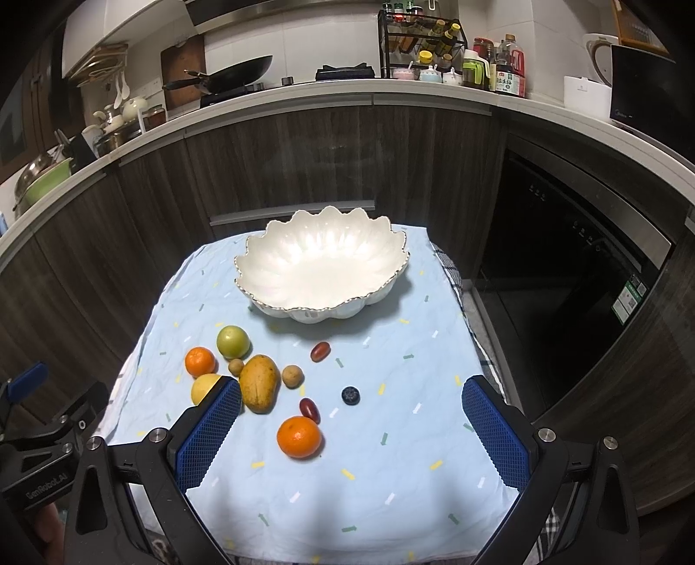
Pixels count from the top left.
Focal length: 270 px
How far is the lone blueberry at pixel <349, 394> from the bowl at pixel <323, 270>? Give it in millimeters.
249 millimeters
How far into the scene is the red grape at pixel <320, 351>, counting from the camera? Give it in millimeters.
346 millimeters
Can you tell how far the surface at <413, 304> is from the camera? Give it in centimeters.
40.4 centimeters
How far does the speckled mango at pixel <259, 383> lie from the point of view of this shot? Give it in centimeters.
29.2 centimeters
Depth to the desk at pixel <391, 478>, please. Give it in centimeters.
22.9 centimeters
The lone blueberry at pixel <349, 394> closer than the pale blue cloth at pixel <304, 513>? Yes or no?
No
